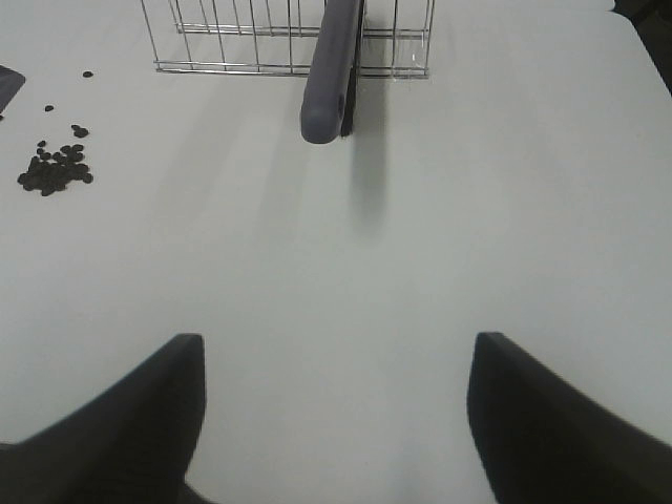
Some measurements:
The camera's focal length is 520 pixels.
What distance is there between the spot at (507, 165) and the spot seen at (327, 84)? [meters]
0.212 m

The spot at (565, 183) — depth? [meters]
0.473 m

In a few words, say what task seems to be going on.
Possibly clearing small dark pieces off a table

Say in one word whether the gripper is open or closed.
Open

Does the spot at (467, 164) appear closer to the camera than the spot seen at (327, 84) in this picture?
no

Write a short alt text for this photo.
Gripper above a white table with a wire rack and scattered dark pieces

What is the depth value of the spot at (90, 162)? [meters]
0.492 m

